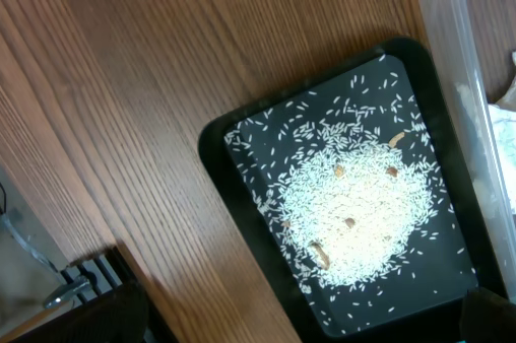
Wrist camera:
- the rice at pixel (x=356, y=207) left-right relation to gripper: right
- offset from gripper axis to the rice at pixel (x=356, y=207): right 47mm; down 82mm
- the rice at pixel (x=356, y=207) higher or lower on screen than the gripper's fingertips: higher
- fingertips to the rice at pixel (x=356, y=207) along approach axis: 195mm
